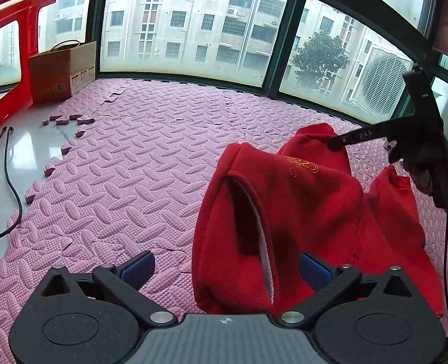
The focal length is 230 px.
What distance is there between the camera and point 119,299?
0.209ft

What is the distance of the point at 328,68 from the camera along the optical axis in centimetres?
66.2

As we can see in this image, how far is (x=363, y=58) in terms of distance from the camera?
0.624m

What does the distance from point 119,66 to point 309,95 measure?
66.6 cm

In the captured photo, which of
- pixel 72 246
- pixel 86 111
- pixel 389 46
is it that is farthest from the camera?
pixel 389 46

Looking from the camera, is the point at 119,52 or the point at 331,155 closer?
the point at 331,155

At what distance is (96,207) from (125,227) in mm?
45

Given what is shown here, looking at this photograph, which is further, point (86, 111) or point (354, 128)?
point (354, 128)

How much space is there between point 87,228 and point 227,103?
0.448m

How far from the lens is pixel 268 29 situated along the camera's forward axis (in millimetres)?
582

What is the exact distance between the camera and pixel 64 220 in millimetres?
187

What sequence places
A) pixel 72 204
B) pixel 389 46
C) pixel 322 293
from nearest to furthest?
pixel 322 293
pixel 72 204
pixel 389 46

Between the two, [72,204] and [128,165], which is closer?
[72,204]

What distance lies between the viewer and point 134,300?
0.211ft

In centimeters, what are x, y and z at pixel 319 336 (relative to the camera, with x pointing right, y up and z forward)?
(2.6, -4.1, 4.5)

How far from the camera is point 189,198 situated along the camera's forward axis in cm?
25.1

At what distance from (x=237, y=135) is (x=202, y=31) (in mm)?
431

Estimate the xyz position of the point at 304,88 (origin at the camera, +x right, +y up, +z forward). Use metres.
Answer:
(0.281, 0.339, 0.712)

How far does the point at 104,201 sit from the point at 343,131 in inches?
25.55

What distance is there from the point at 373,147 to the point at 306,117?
0.816 feet

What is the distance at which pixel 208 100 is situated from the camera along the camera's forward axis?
52.3 cm

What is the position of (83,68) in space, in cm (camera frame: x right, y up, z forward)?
(-39.6, 33.1, 48.2)

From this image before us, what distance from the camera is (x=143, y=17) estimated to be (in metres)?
0.527
